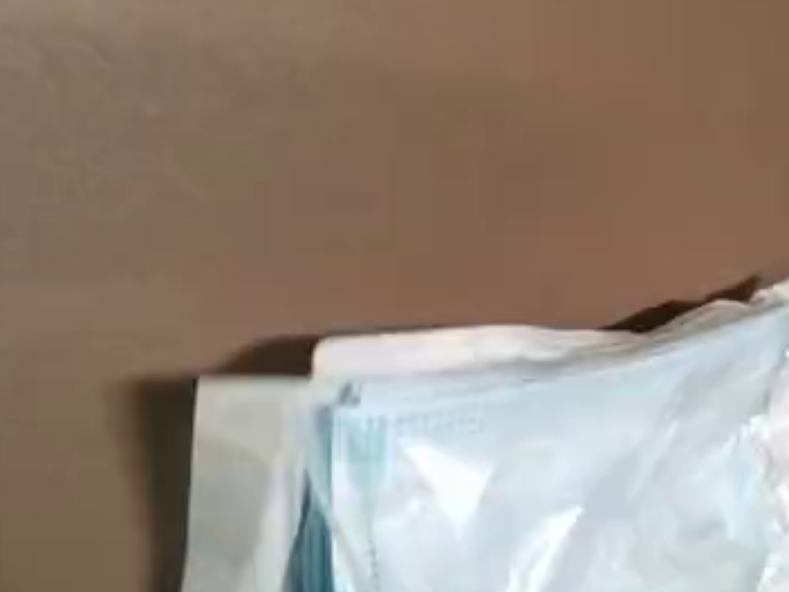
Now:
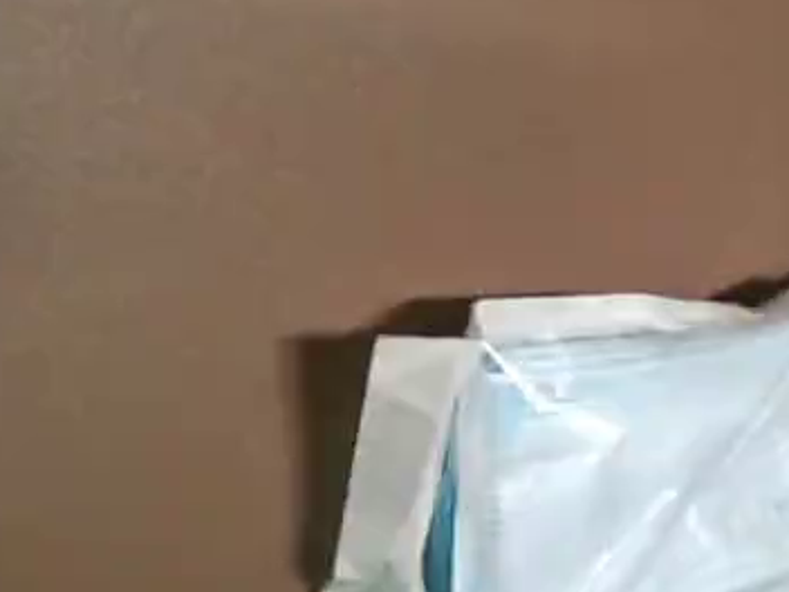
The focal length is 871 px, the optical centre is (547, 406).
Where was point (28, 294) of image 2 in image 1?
[42, 342]
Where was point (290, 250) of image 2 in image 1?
[265, 295]
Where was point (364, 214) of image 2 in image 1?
[331, 262]
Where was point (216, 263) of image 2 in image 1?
[201, 309]
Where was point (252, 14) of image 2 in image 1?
[229, 100]
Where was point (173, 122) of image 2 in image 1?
[163, 193]
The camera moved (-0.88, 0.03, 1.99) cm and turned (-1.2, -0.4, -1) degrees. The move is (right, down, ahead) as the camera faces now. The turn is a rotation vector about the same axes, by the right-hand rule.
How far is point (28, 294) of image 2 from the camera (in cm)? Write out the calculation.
In image 1: (42, 342)
Lens distortion: small
Without the rotation = (42, 342) rotated by (1.2, 0.4, 1) degrees = (51, 315)
Shift in x = 51 − 28 = 23 px
Pixels from centre = 51 − 547 = -496 px
Depth = (focal length × move right − pixels from centre × move ahead) ÷ shift = (871 × (-0.88) − (-496) × 1.99) ÷ 23 = (-766.48 − (-987.04)) ÷ 23 = 220.56 ÷ 23 = 9.6 cm
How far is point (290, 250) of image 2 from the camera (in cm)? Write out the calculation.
In image 1: (265, 295)
Lens distortion: small
Without the rotation = (265, 295) rotated by (1.2, 0.4, 1) degrees = (273, 272)
Shift in y = 272 − 250 = 22 px
Pixels from centre = 272 − 406 = -134 px
Depth = (focal length × move down − pixels from centre × move ahead) ÷ shift = (871 × 0.03 − (-134) × 1.99) ÷ 22 = (26.13 − (-266.66)) ÷ 22 = 292.79 ÷ 22 = 13.3 cm
